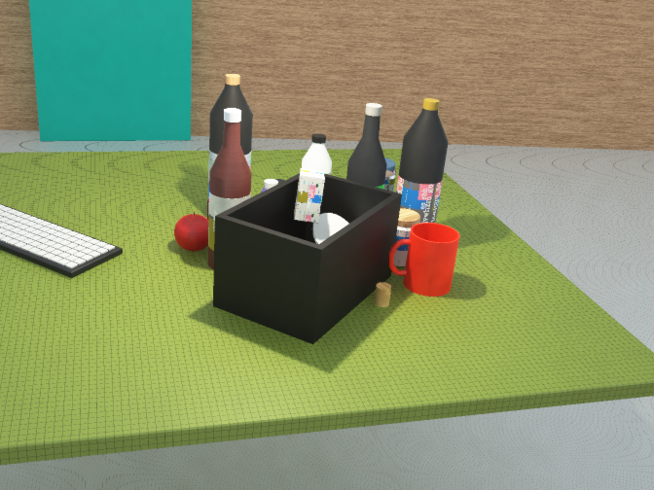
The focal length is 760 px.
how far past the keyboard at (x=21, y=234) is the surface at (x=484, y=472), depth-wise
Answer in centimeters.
61cm
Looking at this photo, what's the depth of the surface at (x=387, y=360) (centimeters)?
120cm
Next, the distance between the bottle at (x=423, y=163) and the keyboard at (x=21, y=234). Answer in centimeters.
79cm
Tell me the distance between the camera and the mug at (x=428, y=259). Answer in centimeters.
138cm
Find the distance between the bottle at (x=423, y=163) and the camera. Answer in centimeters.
148cm
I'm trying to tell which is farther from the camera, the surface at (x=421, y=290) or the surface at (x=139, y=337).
the surface at (x=421, y=290)
